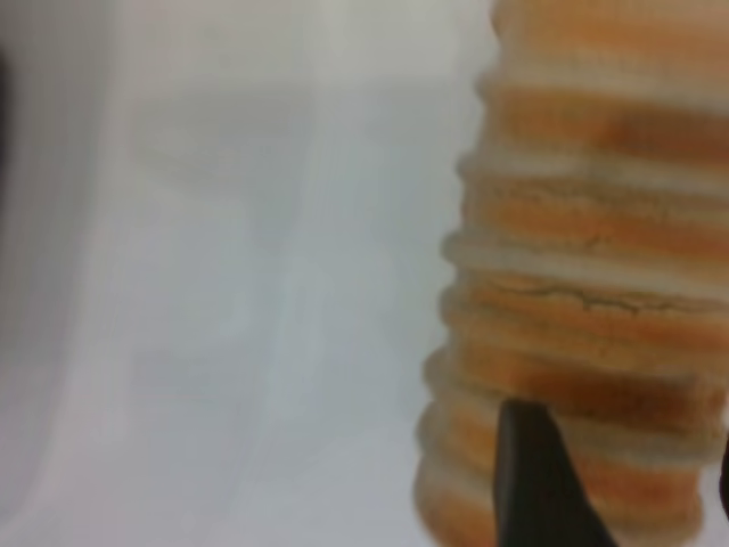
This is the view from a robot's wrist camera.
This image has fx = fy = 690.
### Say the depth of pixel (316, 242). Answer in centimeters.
20.2

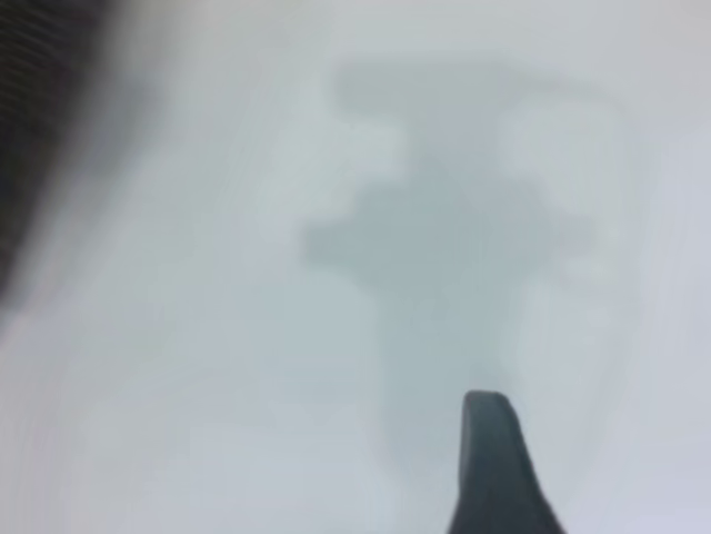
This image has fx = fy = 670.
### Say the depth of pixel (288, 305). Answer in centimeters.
38.3

